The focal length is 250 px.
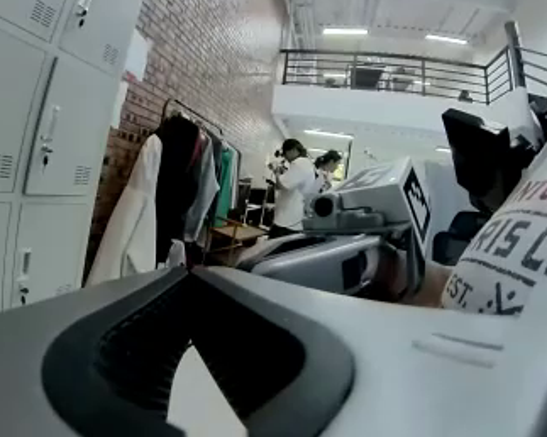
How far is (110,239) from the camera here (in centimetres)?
119.7

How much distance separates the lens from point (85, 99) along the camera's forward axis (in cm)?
59.4

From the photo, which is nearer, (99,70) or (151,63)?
(99,70)

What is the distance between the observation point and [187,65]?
5.823 feet

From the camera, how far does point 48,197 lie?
575mm

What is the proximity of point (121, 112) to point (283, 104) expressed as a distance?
4.169 m

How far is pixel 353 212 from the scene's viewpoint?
0.228m

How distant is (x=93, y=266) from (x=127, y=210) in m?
0.382

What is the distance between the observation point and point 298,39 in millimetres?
5487

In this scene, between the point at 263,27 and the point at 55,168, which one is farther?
the point at 263,27

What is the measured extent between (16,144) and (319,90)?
16.898 feet

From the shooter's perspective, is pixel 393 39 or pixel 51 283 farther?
pixel 393 39

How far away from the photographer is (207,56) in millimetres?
2055

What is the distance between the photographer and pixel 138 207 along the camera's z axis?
124.5cm

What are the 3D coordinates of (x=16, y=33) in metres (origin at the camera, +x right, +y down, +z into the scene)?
(-0.607, -0.436, 0.297)

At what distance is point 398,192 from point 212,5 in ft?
8.842

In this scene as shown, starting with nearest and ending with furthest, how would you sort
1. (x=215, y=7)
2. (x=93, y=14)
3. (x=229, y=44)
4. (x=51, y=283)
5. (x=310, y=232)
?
(x=310, y=232) < (x=93, y=14) < (x=51, y=283) < (x=215, y=7) < (x=229, y=44)

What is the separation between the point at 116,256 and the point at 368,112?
4.804 meters

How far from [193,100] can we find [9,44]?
1.857 metres

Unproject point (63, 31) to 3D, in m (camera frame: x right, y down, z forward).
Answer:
(-0.571, -0.523, 0.425)

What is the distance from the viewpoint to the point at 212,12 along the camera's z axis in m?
1.918

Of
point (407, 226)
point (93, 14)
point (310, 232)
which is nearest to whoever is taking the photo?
point (407, 226)

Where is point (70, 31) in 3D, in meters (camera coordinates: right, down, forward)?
(-0.564, -0.536, 0.445)
